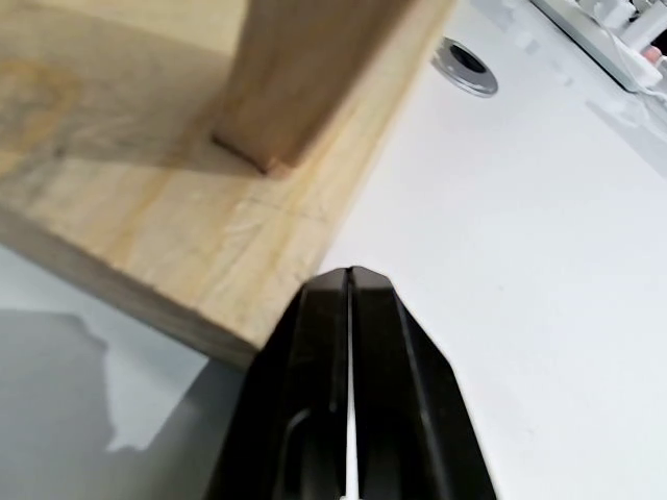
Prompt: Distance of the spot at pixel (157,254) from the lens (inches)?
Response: 2.9

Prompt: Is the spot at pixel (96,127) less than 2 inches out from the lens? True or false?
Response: false

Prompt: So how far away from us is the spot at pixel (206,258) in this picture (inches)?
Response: 3.1

